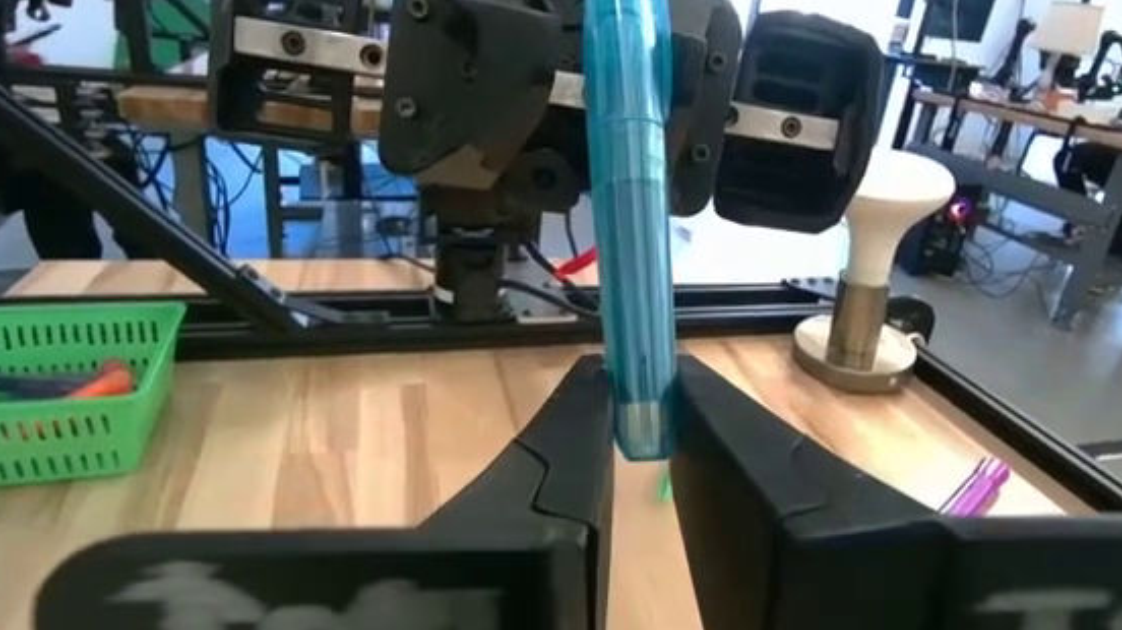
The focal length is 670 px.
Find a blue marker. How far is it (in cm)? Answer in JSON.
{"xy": [625, 9], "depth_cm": 9.8}
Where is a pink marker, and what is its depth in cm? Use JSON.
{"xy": [972, 498], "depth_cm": 39.5}
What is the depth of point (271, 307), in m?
0.469
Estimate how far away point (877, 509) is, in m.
0.061
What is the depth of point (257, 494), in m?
0.356
